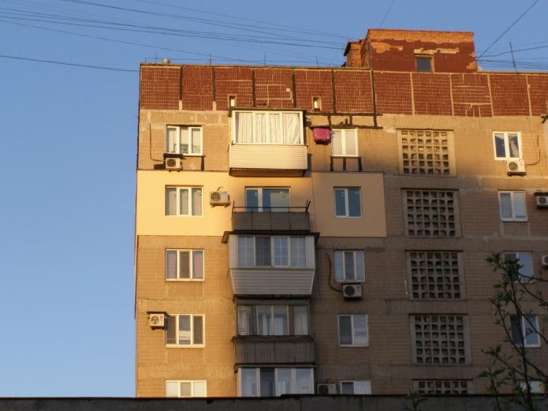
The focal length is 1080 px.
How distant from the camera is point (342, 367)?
42156 millimetres

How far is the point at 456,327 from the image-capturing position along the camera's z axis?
43.6 m

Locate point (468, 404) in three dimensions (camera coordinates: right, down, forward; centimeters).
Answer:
(599, 611, 3316)

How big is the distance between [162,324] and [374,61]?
1525 centimetres

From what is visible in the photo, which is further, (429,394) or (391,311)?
(391,311)

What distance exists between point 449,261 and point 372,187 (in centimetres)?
442

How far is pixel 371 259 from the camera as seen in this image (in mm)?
44062

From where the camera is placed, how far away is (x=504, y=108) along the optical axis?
47.2 metres

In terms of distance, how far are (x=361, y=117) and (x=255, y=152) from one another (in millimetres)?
5164

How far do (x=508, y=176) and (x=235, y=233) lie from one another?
12309mm

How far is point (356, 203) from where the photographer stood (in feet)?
147

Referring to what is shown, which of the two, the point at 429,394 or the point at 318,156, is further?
the point at 318,156

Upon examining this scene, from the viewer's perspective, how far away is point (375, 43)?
48.0 meters

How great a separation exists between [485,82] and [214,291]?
1544 cm

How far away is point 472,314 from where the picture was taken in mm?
43688

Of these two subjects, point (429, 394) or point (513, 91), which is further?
point (513, 91)

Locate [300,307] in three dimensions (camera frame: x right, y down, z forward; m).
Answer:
(1.06, 4.02, 42.66)

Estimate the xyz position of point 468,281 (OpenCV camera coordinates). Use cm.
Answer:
(797, 310, 4416)

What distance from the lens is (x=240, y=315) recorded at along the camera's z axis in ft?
138

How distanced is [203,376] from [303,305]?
4847 millimetres

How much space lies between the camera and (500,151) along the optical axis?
46.7 metres
